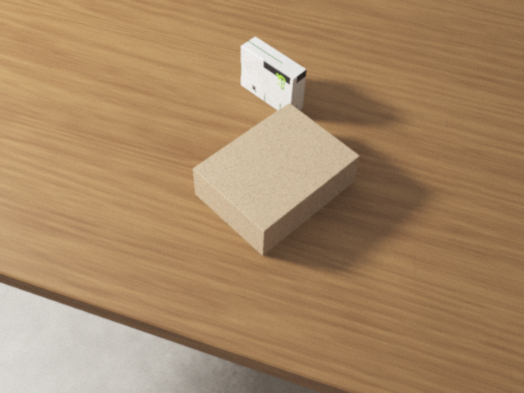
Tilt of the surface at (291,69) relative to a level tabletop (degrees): 0
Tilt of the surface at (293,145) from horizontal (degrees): 0
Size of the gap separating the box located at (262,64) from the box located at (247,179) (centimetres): 1.9
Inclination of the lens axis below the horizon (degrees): 54
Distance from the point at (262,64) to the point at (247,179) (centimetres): 17.2
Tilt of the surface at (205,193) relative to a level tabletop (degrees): 90
